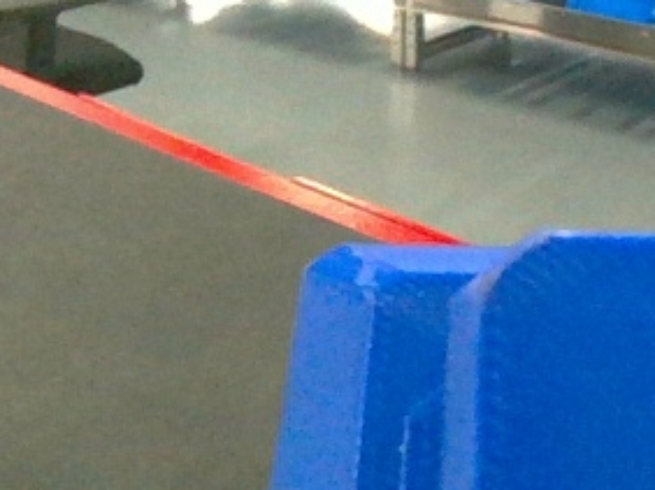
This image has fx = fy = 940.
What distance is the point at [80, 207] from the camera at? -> ~66.3 centimetres
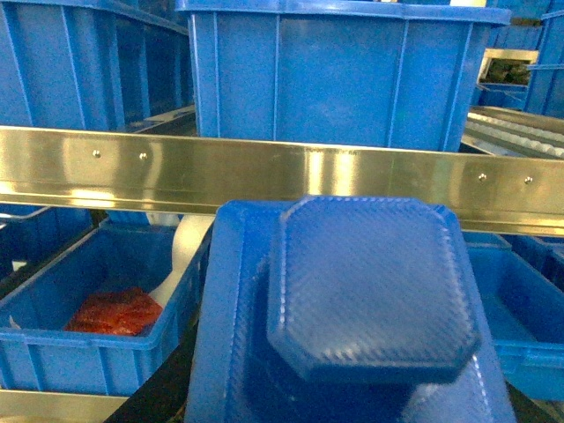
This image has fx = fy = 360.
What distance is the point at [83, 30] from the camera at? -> ~38.9 centimetres
